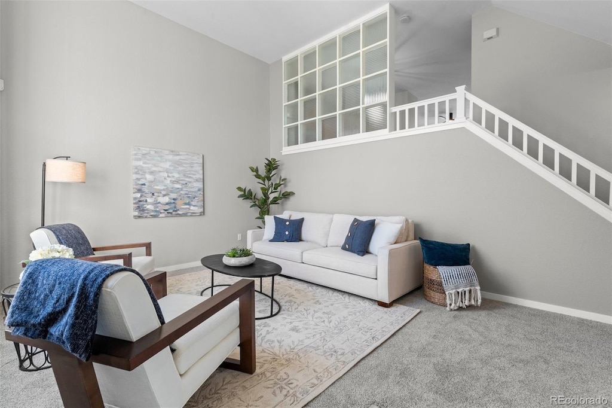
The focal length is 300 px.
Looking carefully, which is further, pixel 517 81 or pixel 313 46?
pixel 313 46

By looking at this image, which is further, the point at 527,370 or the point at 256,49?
the point at 256,49

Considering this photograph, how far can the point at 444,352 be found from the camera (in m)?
2.10

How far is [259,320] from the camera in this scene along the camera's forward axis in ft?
8.65

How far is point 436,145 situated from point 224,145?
3.41m

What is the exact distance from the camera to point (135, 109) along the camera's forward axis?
4117mm

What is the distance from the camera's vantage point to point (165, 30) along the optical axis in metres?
4.41

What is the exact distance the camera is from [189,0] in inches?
160

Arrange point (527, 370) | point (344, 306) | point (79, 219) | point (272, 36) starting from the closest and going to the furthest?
1. point (527, 370)
2. point (344, 306)
3. point (79, 219)
4. point (272, 36)

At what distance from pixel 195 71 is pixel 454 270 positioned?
4.65 m

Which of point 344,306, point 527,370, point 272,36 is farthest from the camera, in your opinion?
point 272,36

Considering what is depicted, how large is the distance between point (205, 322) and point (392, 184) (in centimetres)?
322

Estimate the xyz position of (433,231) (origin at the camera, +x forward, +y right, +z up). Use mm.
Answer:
(3734, 1602, -343)

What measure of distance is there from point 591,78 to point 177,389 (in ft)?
16.1

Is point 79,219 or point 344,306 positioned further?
point 79,219

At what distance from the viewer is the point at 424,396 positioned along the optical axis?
1.65 metres

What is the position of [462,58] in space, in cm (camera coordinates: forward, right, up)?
(569, 300, 279)

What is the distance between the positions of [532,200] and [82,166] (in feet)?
15.6

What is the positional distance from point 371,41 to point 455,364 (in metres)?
4.19

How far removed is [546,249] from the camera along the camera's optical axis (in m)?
2.92

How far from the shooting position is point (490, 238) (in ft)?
10.7

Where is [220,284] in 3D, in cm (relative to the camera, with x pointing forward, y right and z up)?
(366, -106, -99)

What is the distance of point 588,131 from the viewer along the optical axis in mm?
3410
